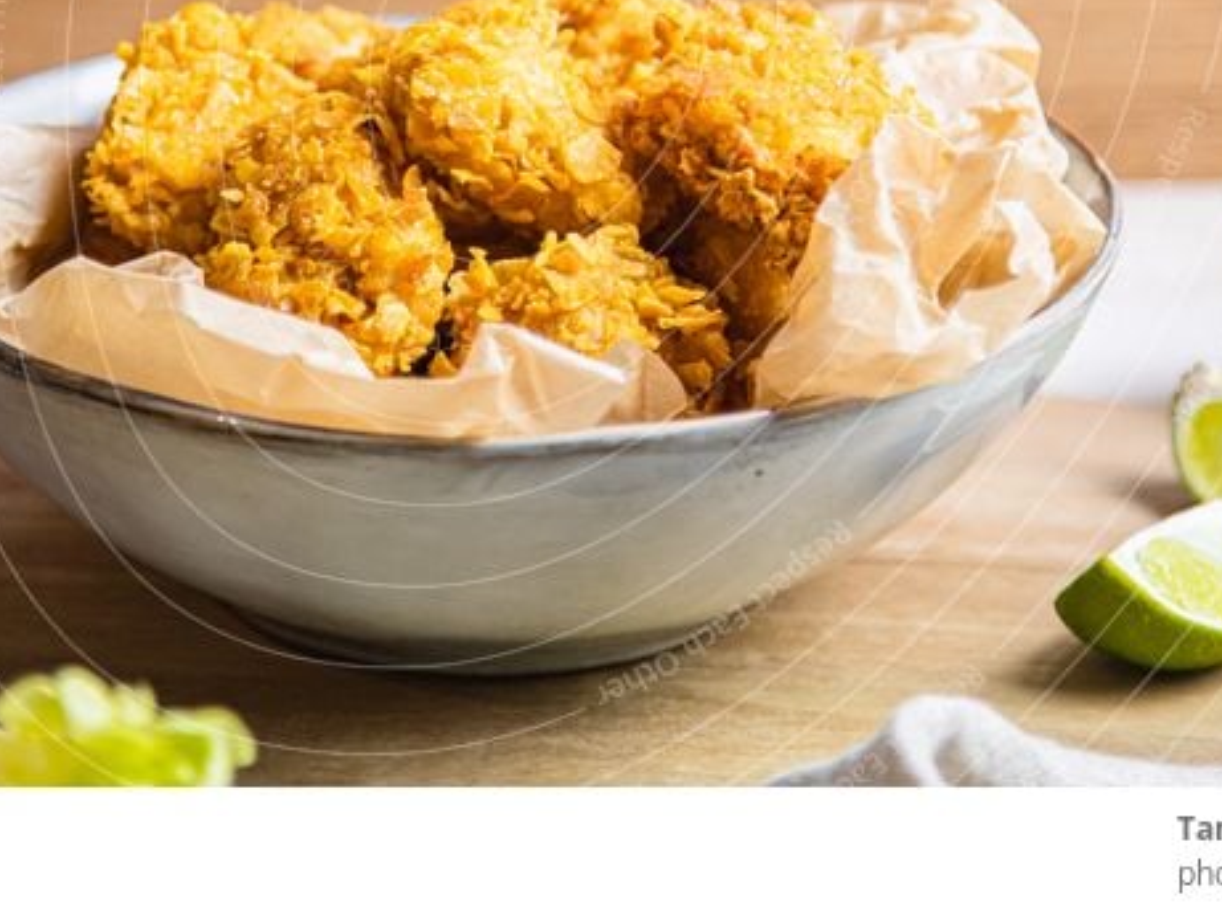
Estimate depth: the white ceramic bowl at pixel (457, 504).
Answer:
55.7cm
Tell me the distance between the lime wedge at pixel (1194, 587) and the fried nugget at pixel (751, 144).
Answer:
12.2cm
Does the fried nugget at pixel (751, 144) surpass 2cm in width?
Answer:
Yes
